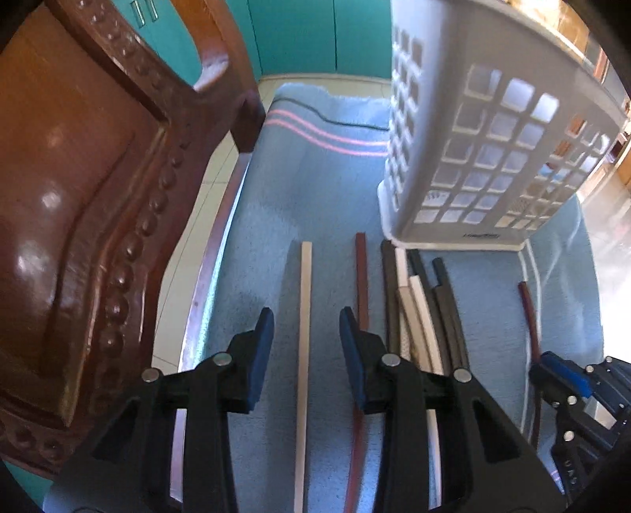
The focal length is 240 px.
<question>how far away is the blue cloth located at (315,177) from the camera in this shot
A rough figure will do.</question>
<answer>19 cm</answer>
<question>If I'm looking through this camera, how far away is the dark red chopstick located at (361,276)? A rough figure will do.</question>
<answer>15 cm</answer>
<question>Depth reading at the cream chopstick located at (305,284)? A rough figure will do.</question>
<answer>15 cm</answer>
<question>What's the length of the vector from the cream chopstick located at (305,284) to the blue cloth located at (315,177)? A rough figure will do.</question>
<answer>9 cm</answer>
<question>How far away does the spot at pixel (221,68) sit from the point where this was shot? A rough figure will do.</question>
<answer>14 cm</answer>
